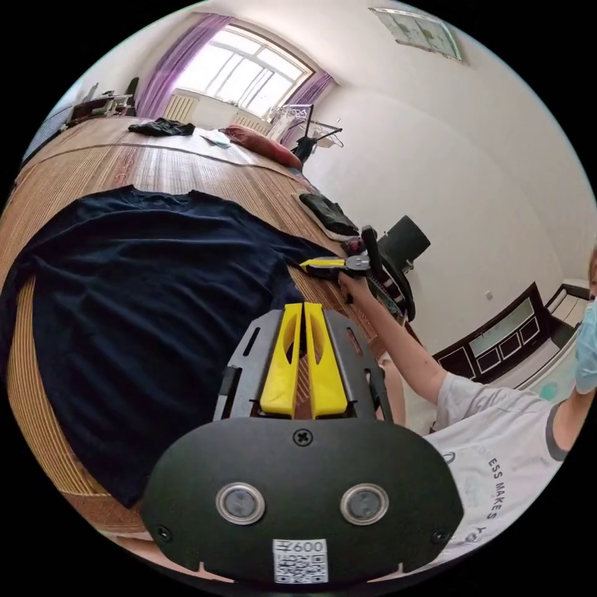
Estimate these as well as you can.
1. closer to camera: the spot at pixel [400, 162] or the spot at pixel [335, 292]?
The spot at pixel [335, 292] sits closer.
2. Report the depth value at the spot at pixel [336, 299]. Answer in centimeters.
I'd say 60 cm.
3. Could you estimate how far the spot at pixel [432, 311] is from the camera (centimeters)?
Estimated at 266 cm.
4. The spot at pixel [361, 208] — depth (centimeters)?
The spot at pixel [361, 208] sits about 297 cm away.
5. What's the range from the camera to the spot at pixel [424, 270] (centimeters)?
It's roughly 258 cm from the lens.
